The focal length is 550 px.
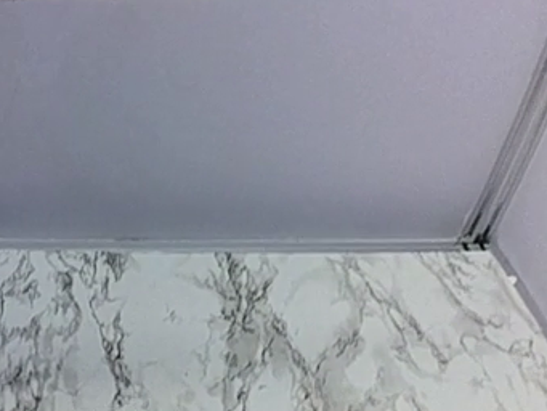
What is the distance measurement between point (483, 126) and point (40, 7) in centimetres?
52.2

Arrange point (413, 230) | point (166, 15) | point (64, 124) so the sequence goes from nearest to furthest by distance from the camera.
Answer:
point (166, 15) → point (64, 124) → point (413, 230)

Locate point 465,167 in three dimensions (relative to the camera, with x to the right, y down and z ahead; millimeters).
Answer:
(252, -49, 694)

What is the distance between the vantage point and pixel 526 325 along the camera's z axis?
1.945 ft

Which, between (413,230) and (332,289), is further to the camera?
(413,230)

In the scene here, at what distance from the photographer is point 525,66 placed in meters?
0.621

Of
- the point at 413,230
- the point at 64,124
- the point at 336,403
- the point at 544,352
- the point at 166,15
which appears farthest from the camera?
the point at 413,230

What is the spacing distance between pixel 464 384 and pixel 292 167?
0.299 meters

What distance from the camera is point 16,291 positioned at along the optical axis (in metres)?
0.475

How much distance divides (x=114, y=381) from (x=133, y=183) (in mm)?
237

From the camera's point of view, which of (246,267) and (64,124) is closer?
(64,124)

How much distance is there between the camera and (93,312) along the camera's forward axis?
0.478m

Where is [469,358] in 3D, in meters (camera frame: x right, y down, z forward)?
(0.204, 0.153, 0.531)

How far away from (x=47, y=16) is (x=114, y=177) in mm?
191

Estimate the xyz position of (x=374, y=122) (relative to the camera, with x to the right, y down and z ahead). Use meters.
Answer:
(0.115, -0.093, 0.618)

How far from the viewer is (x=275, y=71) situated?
55.1 centimetres

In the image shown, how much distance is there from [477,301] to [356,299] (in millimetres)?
155

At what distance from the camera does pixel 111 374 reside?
0.429 meters

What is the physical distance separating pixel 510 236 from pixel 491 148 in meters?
0.120

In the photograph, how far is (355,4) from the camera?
1.727 feet

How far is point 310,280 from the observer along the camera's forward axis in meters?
0.578

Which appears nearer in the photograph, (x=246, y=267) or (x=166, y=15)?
(x=166, y=15)

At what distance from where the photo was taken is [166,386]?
434 millimetres
